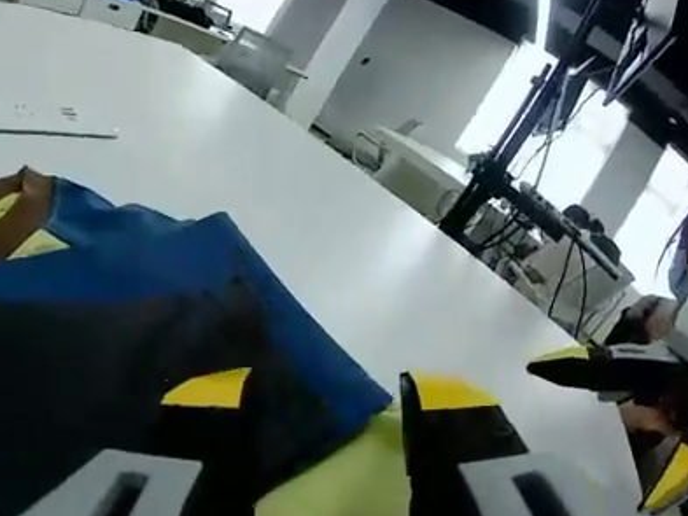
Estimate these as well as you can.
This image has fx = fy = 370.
Measured from the camera, the spot at pixel (98, 104) is 271 mm away.
Looking at the spot at pixel (515, 184) and the spot at pixel (393, 158), what sits nearer the lens is the spot at pixel (515, 184).
The additional distance from the camera to the spot at pixel (636, 296), beyond the spot at pixel (207, 271), is 3426 mm.
